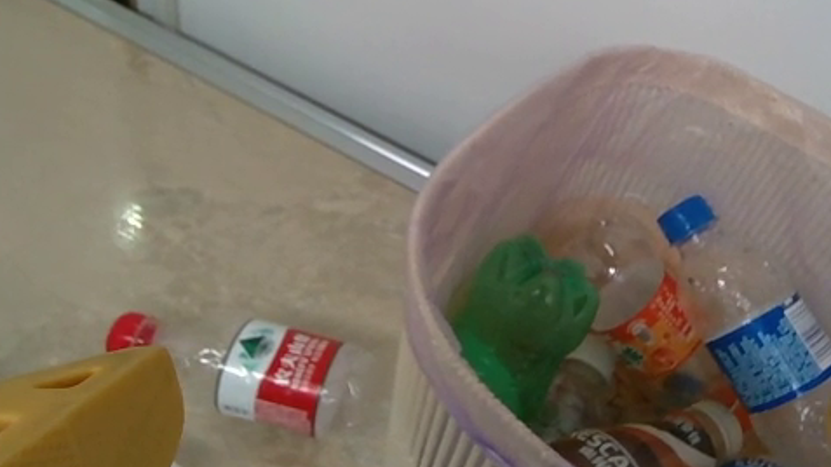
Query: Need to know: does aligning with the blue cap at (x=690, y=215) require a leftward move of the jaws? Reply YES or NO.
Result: NO.
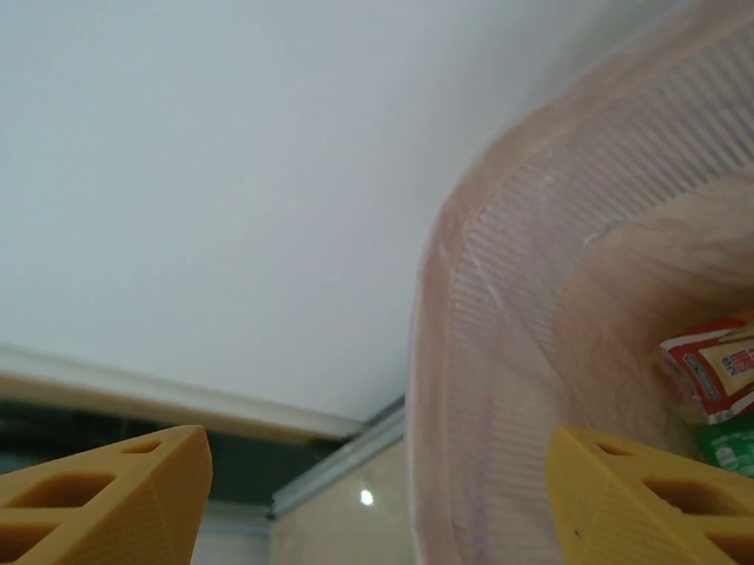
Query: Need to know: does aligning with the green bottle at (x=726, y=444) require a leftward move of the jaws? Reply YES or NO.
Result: NO.
